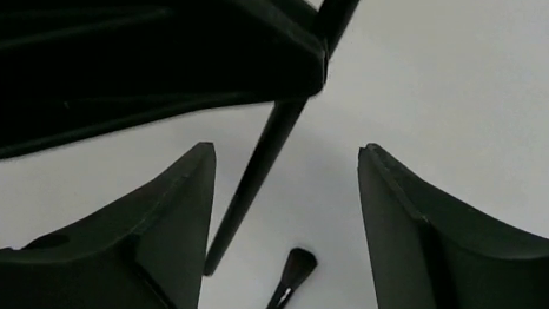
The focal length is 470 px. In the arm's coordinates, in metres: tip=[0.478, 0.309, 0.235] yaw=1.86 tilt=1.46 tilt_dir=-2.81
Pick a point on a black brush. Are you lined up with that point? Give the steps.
Black brush: pixel (301, 264)
Going straight down, the gripper lands at: (286, 154)
Error right in the image ≈ -0.094 m, ignoring height (the point only appears right of the landing spot because of the viewpoint)
Error up in the image ≈ 0.027 m, ignoring height (the point only appears below the landing spot because of the viewpoint)
Image right, in the arm's axes = (cos(yaw), sin(yaw)) = (cos(1.86), sin(1.86)) = (-0.285, 0.958)
Image up, in the arm's axes = (-sin(yaw), cos(yaw)) = (-0.958, -0.285)
Move = error right × image right + error up × image up = -0.094 × (-0.285, 0.958) + 0.027 × (-0.958, -0.285) = (0.001, -0.098) m
Goal = tip + move = (0.478, 0.309) + (0.001, -0.098) = (0.479, 0.211) m
Distance to move = √(0.001² + (-0.098)²) = 0.098 m
Lined up (within 0.02 m)? 0.098 ≥ 0.02, so no
